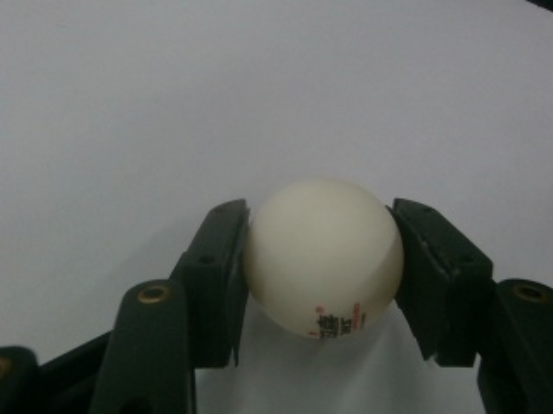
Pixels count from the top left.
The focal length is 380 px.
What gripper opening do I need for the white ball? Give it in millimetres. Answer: 33 mm
